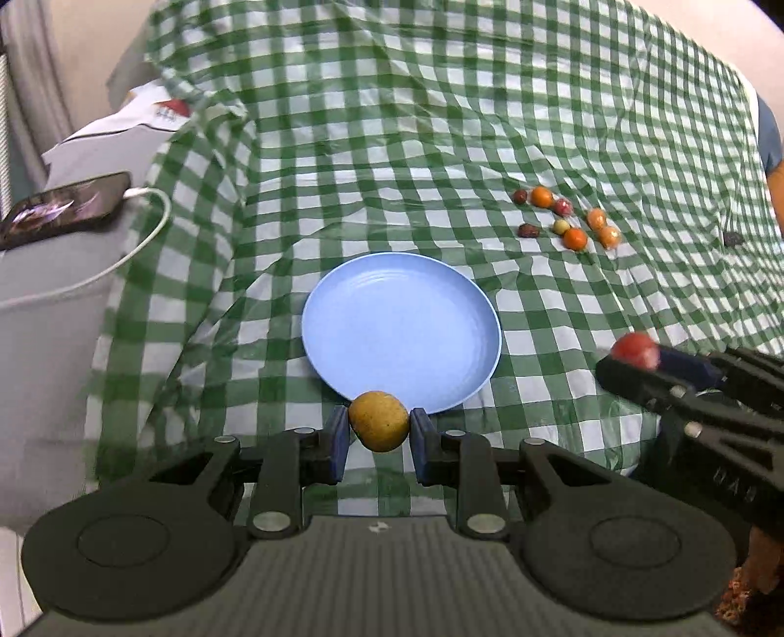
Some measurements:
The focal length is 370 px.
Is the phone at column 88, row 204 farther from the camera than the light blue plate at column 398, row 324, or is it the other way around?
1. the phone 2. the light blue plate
2.
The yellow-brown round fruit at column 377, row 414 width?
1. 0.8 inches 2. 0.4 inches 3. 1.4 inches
1.
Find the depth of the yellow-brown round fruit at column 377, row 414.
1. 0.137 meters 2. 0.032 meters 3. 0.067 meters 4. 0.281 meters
1.
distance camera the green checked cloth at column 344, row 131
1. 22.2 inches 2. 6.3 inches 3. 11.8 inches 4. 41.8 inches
1.
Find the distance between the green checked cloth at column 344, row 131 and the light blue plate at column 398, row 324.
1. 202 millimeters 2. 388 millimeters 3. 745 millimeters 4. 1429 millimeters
2.
